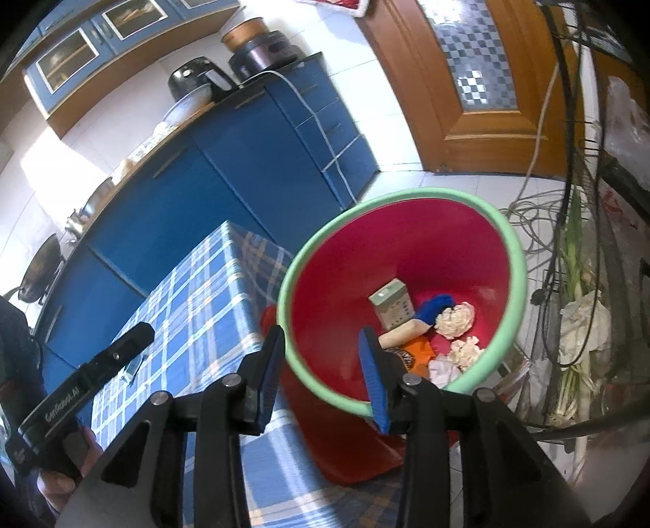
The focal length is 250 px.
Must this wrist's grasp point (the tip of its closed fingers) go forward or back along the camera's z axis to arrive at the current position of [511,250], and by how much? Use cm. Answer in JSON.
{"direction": "forward", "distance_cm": 2.2}

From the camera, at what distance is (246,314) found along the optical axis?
251mm

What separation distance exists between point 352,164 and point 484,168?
667 millimetres

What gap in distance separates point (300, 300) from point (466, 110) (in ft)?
3.401

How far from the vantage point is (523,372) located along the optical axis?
272 mm

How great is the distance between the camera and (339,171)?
3.757 feet

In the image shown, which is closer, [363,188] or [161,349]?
[161,349]

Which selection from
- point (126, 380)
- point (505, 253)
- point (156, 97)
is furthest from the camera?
point (156, 97)

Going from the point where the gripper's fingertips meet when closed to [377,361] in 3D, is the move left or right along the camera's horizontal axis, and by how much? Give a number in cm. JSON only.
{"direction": "right", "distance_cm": 2.0}

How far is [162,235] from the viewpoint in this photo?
66.1 centimetres

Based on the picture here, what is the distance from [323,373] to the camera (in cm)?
26.0

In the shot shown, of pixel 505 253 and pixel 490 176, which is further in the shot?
pixel 490 176

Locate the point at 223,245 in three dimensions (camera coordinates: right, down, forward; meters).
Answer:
(-0.168, -0.039, 0.400)

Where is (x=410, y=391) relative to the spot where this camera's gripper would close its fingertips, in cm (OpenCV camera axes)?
(2.8, 0.4, -5.9)

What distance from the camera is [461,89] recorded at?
2.240 feet

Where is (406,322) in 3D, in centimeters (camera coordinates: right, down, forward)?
(13.4, 8.6, 37.2)

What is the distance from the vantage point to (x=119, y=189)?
1.711 ft

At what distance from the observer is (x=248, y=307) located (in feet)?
0.860

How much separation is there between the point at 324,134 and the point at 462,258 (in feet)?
3.210

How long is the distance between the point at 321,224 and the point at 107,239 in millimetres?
887

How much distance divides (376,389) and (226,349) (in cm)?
19.4

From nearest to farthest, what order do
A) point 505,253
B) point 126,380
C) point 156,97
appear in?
point 505,253
point 126,380
point 156,97

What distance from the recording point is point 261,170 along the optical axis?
86.9 centimetres

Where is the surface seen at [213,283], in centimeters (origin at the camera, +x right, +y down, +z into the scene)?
(-15.6, 2.1, 33.5)

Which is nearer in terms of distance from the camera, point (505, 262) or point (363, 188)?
point (505, 262)

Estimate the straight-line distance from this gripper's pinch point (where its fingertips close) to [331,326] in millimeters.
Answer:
206

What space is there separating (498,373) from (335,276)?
0.305m
